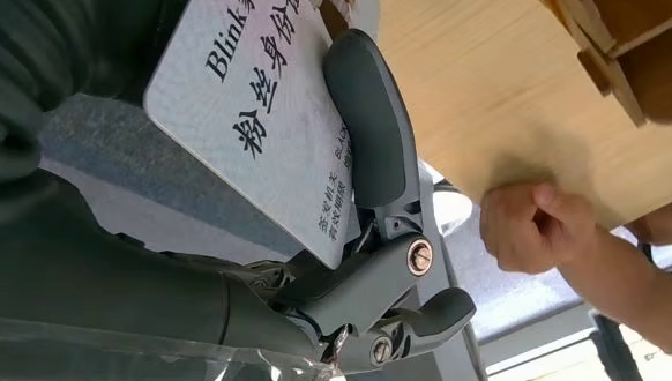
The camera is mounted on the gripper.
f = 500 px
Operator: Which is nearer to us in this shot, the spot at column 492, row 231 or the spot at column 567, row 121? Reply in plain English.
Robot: That's the spot at column 567, row 121.
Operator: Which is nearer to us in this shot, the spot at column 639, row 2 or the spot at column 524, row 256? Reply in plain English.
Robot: That's the spot at column 639, row 2.
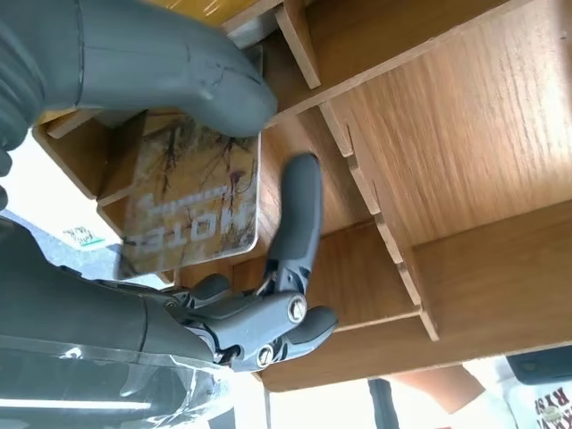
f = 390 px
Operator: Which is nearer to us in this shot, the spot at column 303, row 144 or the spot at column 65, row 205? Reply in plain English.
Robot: That's the spot at column 303, row 144.
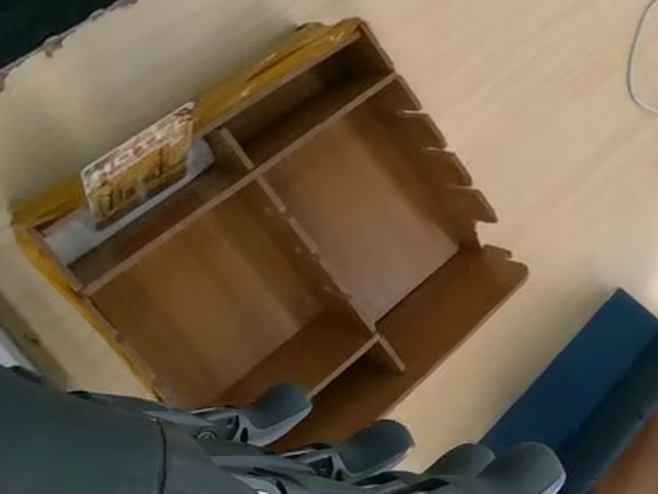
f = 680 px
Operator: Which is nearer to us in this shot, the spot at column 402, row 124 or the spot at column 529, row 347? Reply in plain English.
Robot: That's the spot at column 402, row 124.
